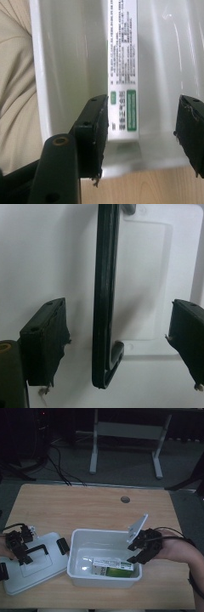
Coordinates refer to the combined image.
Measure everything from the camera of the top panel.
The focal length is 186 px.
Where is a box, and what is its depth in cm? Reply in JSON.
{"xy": [123, 64], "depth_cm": 14.4}
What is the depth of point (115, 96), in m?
0.142
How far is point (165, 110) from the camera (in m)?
0.258
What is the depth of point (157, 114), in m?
0.258
